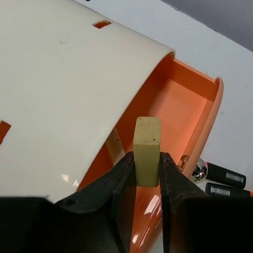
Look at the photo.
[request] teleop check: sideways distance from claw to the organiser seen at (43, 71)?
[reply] 6.6 cm left
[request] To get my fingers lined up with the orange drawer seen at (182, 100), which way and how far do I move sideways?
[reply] 3.0 cm right
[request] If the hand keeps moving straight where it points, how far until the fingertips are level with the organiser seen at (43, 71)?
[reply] 4.3 cm
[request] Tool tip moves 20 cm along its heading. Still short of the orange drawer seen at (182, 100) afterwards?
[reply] No
